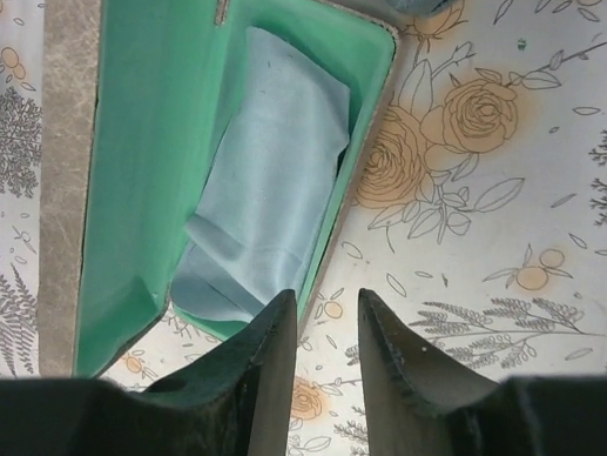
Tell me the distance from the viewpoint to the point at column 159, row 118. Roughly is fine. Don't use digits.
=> Seventeen centimetres.
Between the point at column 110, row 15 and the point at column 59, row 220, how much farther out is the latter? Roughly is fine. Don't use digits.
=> Three centimetres.
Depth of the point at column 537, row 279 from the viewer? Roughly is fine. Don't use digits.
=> Eighteen centimetres.
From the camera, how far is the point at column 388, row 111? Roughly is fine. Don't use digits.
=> Eighteen centimetres.
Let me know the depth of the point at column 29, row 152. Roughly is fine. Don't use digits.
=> Twenty-six centimetres.
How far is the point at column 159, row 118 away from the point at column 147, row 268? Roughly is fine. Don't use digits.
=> Eight centimetres.
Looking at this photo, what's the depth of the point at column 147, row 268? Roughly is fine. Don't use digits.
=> Twenty-one centimetres.
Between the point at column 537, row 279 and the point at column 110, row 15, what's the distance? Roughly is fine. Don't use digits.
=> Seventeen centimetres.
